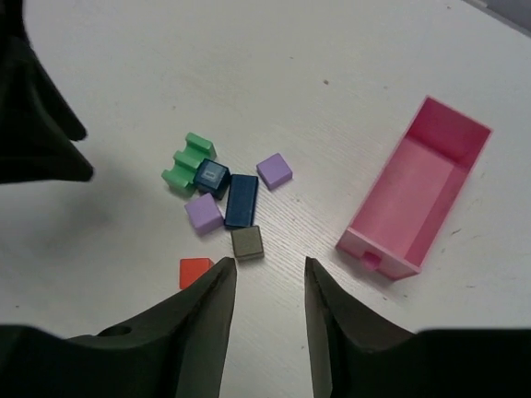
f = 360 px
Operator: Estimate depth: the grey-brown cube located at (246, 243).
Robot: Around 14.2 in.
Operator: Estimate the grey-brown cube located at (246, 243)'s real width, not how big it looks in the image.
Robot: 1.2 in, roughly.
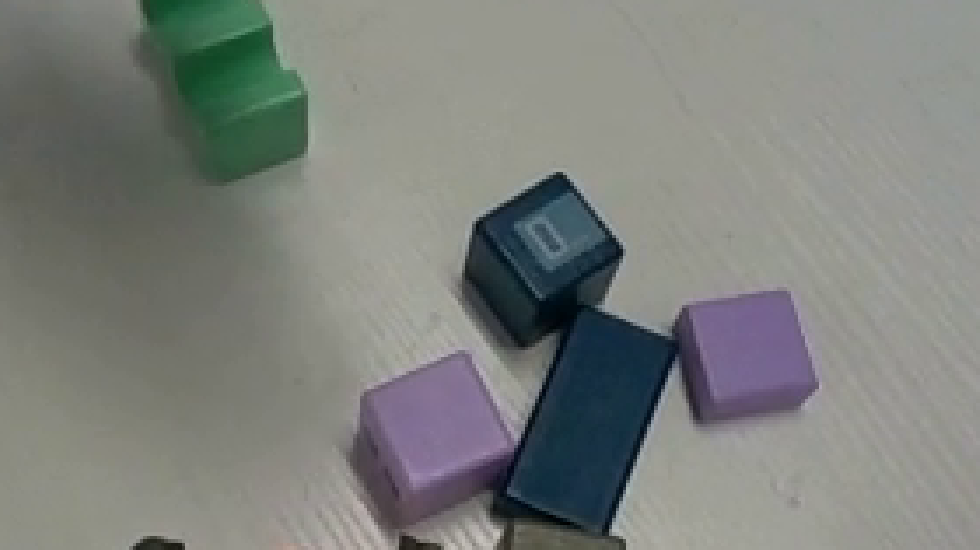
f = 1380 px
Operator: Estimate depth: the smaller purple cube located at (747, 352).
Robot: Around 14.4 in.
Operator: Estimate the smaller purple cube located at (747, 352)'s real width, not how big it looks in the image.
Robot: 1.3 in, roughly.
